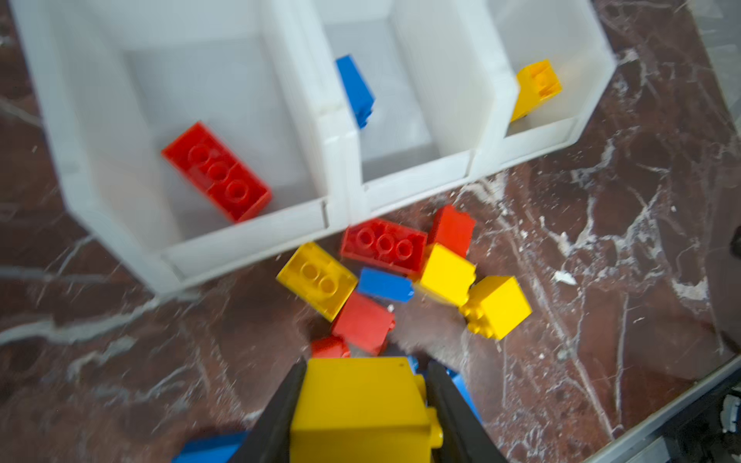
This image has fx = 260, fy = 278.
The horizontal direction the blue lego at pixel (361, 98) must move in the image to reach the red lego at pixel (197, 153) is left.
If the yellow brick at pixel (312, 274) were picked up and set down at the red lego at pixel (197, 153), it would have traveled across the image to the left.
Considering only the image's vertical axis, the way the yellow brick at pixel (312, 274) lies from the blue lego at pixel (361, 98) is down.
